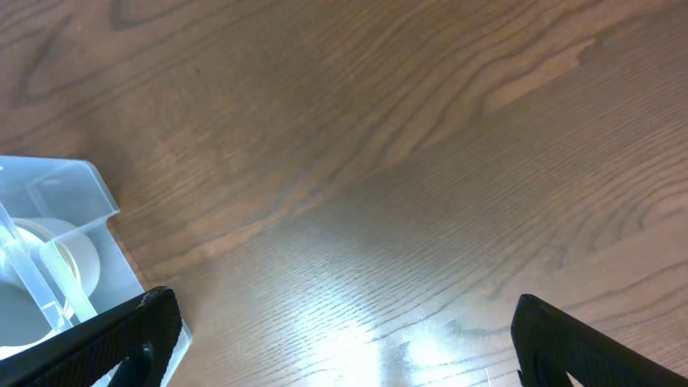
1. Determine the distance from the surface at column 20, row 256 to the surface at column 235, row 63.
9.2 inches.
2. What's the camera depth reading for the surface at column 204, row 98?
13.8 inches.
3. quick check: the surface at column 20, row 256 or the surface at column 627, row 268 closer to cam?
The surface at column 20, row 256.
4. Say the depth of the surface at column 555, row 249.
14.1 inches.
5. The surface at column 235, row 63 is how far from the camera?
13.6 inches.
